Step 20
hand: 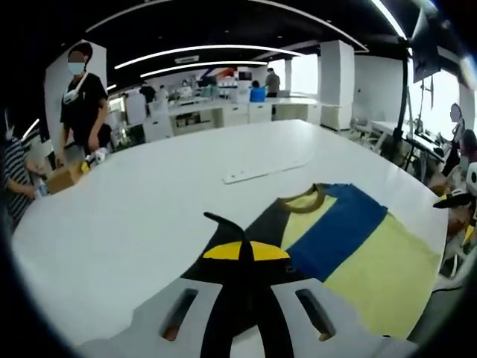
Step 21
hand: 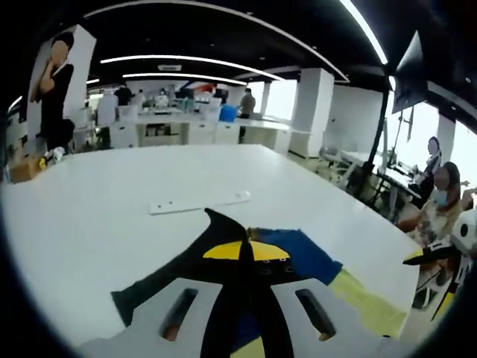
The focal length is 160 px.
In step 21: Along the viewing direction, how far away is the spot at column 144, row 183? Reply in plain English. The range from the camera to the spot at column 144, row 183 is 43.8 cm.
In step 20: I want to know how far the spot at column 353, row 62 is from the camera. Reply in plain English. Measured from the camera, the spot at column 353, row 62 is 276.1 cm away.
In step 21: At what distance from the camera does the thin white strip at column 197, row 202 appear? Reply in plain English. The scene depth at the thin white strip at column 197, row 202 is 41.0 cm.
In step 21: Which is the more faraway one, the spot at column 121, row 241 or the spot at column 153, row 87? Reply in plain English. In terms of distance to the camera, between the spot at column 121, row 241 and the spot at column 153, row 87 the larger belongs to the spot at column 153, row 87.
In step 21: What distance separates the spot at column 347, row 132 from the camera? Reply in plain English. The spot at column 347, row 132 sits 393.6 cm from the camera.
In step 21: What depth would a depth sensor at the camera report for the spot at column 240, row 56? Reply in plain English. The range from the camera to the spot at column 240, row 56 is 370.9 cm.
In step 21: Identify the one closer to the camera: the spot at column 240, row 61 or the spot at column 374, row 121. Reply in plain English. Between the spot at column 240, row 61 and the spot at column 374, row 121, the lens is nearest to the spot at column 374, row 121.
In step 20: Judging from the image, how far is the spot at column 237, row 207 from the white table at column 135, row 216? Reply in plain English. A string stretched from the spot at column 237, row 207 to the white table at column 135, row 216 would measure 26.4 cm.
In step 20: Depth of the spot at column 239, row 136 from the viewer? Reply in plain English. In camera coordinates, the spot at column 239, row 136 has a depth of 78.9 cm.
